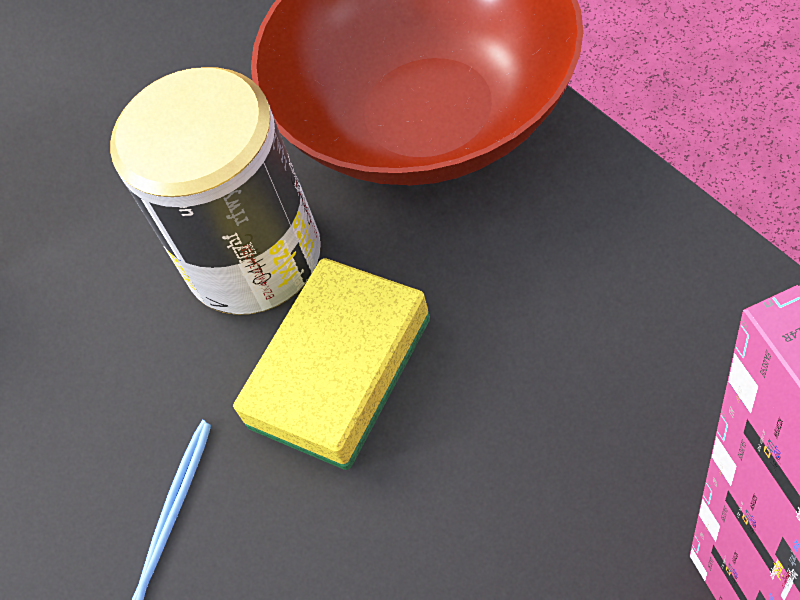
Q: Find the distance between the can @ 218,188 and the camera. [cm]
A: 46.3 centimetres.
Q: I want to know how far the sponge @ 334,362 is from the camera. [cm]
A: 50.1 centimetres.
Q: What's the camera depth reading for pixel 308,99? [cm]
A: 59.5 centimetres.
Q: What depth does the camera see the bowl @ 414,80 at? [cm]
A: 61.2 centimetres.
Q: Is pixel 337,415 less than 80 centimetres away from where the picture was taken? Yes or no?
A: Yes.
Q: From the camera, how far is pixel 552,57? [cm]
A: 57.1 centimetres.
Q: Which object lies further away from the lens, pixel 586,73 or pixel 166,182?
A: Pixel 586,73.
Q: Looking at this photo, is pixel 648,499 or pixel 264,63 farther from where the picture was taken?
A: Pixel 264,63.
